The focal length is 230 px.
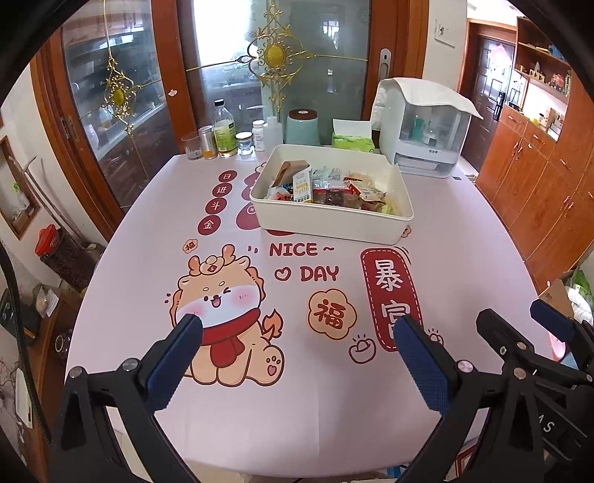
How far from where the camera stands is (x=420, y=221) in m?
0.501

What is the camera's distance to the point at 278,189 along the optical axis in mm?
474

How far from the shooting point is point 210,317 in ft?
1.177

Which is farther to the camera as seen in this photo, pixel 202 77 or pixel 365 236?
pixel 202 77

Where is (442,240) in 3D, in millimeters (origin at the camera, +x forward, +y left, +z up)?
(461, -346, 26)

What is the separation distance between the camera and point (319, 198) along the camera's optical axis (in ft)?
1.487

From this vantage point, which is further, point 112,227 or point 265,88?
point 112,227

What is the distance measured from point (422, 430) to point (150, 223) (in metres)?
0.729

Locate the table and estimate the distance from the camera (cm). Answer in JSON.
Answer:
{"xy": [464, 230], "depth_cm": 48.3}

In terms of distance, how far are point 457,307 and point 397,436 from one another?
0.265 m

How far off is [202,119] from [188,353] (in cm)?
84.0

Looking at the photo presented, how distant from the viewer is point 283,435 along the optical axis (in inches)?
9.57

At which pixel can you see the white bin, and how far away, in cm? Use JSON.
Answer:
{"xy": [327, 219], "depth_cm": 42.2}

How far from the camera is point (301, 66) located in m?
0.550

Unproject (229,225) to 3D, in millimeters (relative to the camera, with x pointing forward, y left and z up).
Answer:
(494, 148, 59)

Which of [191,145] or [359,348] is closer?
[359,348]

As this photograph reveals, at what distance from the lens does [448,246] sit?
1.479 feet

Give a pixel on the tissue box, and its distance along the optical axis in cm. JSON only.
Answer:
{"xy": [353, 139], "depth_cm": 63.2}

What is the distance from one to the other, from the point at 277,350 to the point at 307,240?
0.743ft

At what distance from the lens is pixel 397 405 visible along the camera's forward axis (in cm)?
26.1
